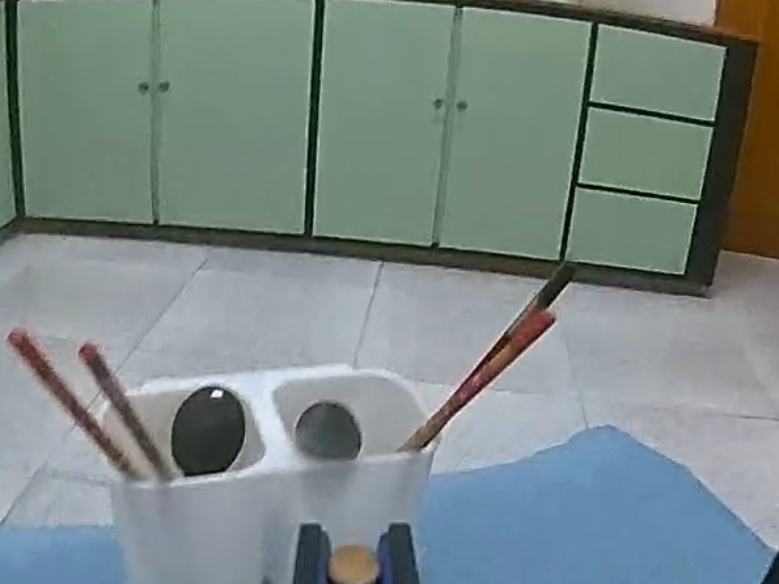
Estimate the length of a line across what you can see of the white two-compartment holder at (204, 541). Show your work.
Actual size: about 13.8 cm
Opposite edges: (114, 523), (420, 496)
Size in the image = sqrt((420 - 114)^2 + (523 - 496)^2) = 307 px
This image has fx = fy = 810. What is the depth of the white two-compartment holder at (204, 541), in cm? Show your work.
Depth = focal length * actual size / size in the image = 810 * 13.8 / 307 = 36.4 cm
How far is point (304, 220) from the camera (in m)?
2.29
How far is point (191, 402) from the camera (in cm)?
37.8
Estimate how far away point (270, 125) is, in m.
2.17
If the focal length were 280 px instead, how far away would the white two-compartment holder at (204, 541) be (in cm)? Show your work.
Depth = focal length * actual size / size in the image = 280 * 13.8 / 307 = 12.6 cm
